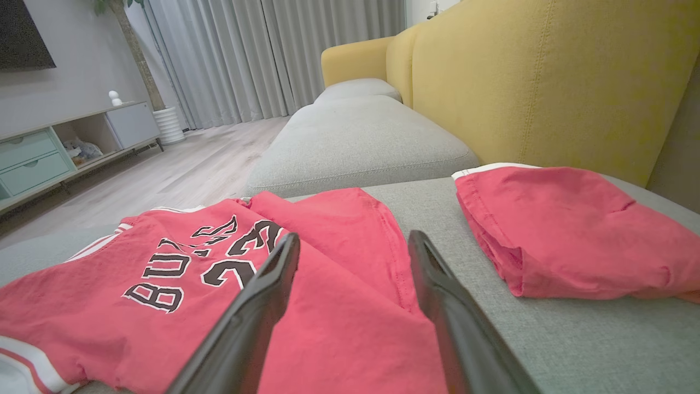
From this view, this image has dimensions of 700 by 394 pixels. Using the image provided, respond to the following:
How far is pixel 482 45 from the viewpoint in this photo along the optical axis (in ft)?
1.931

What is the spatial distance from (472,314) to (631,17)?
603mm

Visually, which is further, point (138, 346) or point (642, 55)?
point (642, 55)

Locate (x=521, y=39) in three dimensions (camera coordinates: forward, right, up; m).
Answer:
(0.456, 0.298, 0.314)

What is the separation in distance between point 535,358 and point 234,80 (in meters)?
3.906

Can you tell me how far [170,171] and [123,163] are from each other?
0.879m

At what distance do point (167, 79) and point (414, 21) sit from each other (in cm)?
294.3

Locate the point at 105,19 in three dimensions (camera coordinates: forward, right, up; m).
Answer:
(2.447, -2.372, 1.930)

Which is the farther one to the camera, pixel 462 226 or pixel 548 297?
pixel 462 226

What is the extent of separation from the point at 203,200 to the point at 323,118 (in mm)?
863

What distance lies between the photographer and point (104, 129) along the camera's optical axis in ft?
6.907

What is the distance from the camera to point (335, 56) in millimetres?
2490

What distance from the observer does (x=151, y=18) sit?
9.614 feet

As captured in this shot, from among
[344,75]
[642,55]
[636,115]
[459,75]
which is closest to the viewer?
[642,55]

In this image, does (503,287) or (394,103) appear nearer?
(503,287)

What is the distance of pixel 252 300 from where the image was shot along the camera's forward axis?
7.6cm

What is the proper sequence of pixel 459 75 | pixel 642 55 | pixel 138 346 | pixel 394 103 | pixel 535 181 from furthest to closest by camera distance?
pixel 394 103
pixel 459 75
pixel 642 55
pixel 535 181
pixel 138 346

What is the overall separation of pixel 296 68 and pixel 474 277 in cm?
360.9

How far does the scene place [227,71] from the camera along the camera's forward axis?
322.8 cm

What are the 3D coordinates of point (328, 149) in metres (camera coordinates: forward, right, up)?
(0.656, -0.054, 0.171)

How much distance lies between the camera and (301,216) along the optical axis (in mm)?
291

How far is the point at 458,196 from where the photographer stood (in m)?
0.279

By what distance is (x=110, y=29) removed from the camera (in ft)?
8.197
